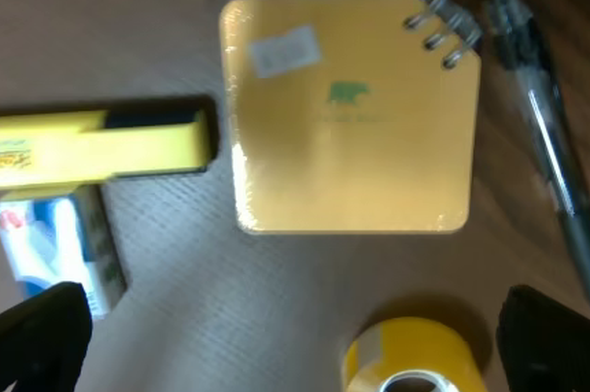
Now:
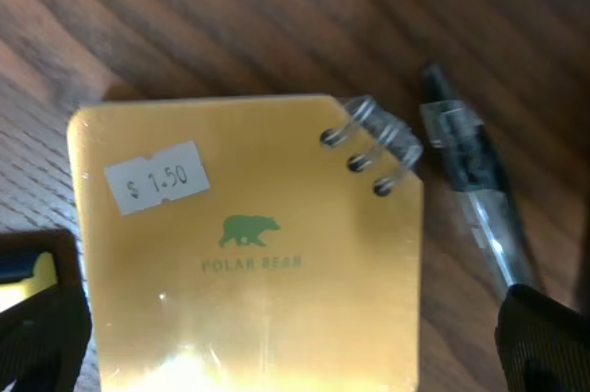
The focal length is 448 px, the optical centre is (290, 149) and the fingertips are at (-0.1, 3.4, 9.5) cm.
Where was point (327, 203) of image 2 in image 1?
[406, 73]
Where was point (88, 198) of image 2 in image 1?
[234, 65]
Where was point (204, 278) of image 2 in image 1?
[314, 128]
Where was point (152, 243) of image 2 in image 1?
[278, 100]
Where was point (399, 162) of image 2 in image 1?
[463, 42]
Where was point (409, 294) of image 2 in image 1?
[465, 145]
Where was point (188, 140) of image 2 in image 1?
[306, 24]
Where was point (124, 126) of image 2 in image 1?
[259, 13]
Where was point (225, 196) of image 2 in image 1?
[332, 67]
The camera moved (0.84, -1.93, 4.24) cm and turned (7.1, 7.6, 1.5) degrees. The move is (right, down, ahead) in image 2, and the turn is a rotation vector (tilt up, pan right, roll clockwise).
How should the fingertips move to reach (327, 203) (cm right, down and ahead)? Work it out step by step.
In image 1: (406, 73)
Lens distortion: small
With the camera's turn undone = (406, 73) rotated by (-7.1, -7.6, -1.5) degrees = (342, 128)
Disparity in y = 128 - 203 = -75 px
Pixels from centre = 128 - 149 = -21 px
Depth = (focal length × move down - pixels from centre × move ahead) / disparity = (448 × (-1.93) - (-21) × 4.24) / (-75) = (-864.64 - (-89.04)) / (-75) = -775.6 / (-75) = 10.3 cm
Right of the camera = (x - centre x) × depth / focal length = (327 - 290) × 10.3 / 448 = 0.9 cm
Down from the camera = (y - centre y) × depth / focal length = (203 - 149) × 10.3 / 448 = 1.2 cm
Offset = (right, down, depth) - fingertips = (0.9, 1.2, 10.3) - (-0.1, 3.4, 9.5) = (1.0, -2.2, 0.8) cm
Between the fingers? no
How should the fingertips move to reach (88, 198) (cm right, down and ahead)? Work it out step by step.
In image 1: (234, 65)
Lens distortion: small
With the camera's turn undone = (234, 65) rotated by (-7.1, -7.6, -1.5) degrees = (172, 122)
Disparity in x = 172 - 88 = 84 px
Pixels from centre = 172 - 290 = -118 px
Depth = (focal length × move right - pixels from centre × move ahead) / disparity = (448 × 0.84 - (-118) × 4.24) / 84 = (376.32 - (-500.32)) / 84 = 876.64 / 84 = 10.4 cm
Right of the camera = (x - centre x) × depth / focal length = (88 - 290) × 10.4 / 448 = -4.7 cm
Down from the camera = (y - centre y) × depth / focal length = (198 - 149) × 10.4 / 448 = 1.1 cm
Offset = (right, down, depth) - fingertips = (-4.7, 1.1, 10.4) - (-0.1, 3.4, 9.5) = (-4.6, -2.3, 0.9) cm
Between the fingers? no
